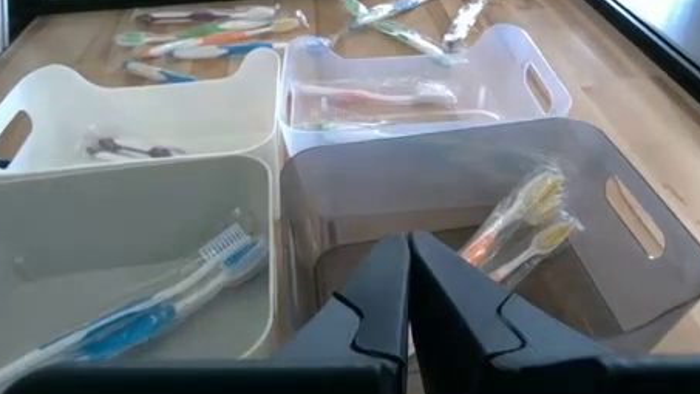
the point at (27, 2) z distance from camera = 65.8 centimetres.
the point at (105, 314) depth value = 30.8 centimetres.
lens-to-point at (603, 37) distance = 55.6 centimetres.
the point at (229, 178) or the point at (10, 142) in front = The point at (229, 178).
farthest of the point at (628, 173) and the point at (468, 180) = The point at (468, 180).
